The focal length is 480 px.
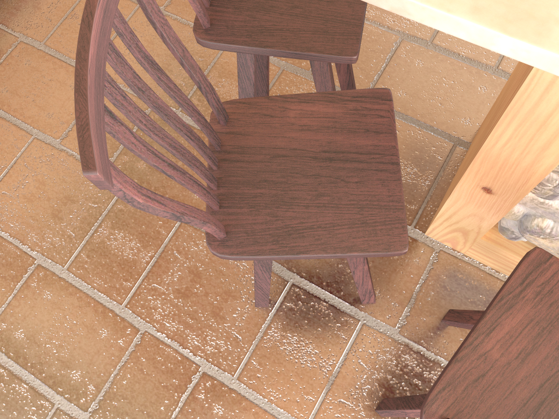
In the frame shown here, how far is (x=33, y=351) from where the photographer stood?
1846 millimetres

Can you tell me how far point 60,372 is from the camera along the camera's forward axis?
1809 millimetres

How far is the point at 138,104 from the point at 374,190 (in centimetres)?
149

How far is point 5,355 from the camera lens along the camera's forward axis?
1850mm

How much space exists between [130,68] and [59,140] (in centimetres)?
157

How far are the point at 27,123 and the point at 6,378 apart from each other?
110 cm

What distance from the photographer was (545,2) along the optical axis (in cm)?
67

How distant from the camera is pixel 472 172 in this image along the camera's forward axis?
129cm

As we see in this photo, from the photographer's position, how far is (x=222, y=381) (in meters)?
1.75

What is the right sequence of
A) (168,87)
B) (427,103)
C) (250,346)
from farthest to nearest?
(427,103)
(250,346)
(168,87)

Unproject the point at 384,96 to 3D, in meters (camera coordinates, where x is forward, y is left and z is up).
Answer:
(1.10, -0.24, 0.26)

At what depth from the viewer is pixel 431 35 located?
7.09 feet

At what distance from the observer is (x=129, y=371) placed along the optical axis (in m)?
1.79

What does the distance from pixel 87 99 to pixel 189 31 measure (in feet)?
6.00

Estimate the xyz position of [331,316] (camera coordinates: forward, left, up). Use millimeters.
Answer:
(1787, -190, -396)

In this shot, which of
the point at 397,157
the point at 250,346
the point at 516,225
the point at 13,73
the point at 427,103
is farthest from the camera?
the point at 13,73

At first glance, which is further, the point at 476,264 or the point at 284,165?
the point at 476,264

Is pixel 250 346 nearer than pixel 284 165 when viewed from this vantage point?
No

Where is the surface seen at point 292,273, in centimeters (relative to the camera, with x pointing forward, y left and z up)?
(186, -5, -24)

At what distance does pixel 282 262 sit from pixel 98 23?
1.32m

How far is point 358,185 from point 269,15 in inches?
19.9

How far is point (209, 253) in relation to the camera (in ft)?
6.27

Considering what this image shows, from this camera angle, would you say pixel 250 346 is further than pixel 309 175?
Yes
